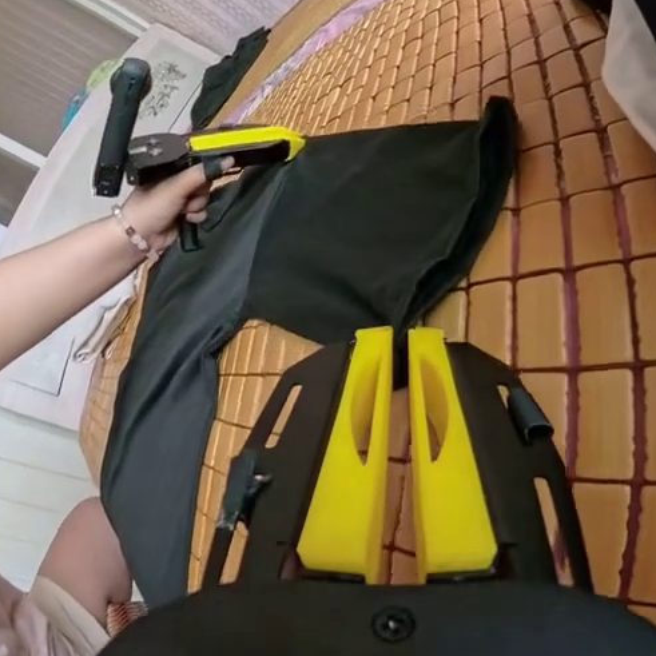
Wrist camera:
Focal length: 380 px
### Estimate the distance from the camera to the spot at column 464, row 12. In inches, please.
roughly 10.6 inches

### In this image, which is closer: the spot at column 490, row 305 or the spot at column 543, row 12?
the spot at column 490, row 305

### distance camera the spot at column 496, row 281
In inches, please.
roughly 6.1 inches

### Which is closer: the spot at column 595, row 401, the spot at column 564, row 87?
the spot at column 595, row 401

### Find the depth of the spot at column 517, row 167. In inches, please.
roughly 6.5 inches

